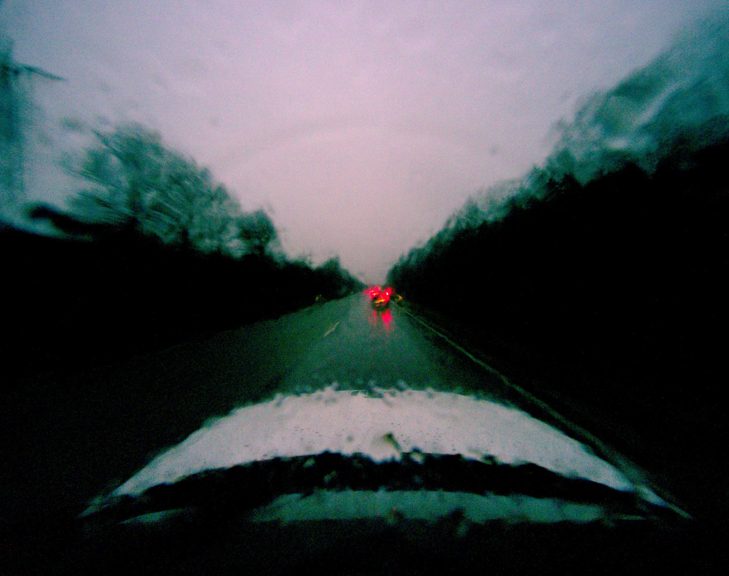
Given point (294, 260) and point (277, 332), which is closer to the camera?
point (277, 332)

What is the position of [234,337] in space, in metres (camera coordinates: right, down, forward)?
(-4.44, 1.66, 8.97)

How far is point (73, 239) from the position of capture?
10588 millimetres

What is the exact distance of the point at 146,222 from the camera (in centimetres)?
1722

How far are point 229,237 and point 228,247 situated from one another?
5276 mm

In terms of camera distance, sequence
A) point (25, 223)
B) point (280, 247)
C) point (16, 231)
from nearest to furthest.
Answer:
point (16, 231)
point (25, 223)
point (280, 247)

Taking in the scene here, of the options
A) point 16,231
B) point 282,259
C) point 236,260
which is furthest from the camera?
point 282,259

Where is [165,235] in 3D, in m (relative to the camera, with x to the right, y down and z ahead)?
(-10.71, -2.62, 14.31)

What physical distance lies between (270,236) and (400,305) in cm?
1805

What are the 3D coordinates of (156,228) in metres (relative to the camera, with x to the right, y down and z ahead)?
(-13.00, -3.50, 16.66)

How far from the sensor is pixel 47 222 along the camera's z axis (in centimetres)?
1083

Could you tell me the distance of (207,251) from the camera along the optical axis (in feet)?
62.4

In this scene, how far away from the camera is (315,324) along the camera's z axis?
489 inches

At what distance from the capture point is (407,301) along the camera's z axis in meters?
30.7

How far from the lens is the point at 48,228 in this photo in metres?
10.2

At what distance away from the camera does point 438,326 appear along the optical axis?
1118cm

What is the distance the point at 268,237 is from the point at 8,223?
2589cm

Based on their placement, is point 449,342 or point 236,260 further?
point 236,260

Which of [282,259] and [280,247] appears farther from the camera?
[280,247]

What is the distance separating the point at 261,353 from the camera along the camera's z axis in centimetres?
675

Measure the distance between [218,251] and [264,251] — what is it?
1420 cm

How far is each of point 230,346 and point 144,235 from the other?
10.5m

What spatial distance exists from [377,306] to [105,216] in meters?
18.4
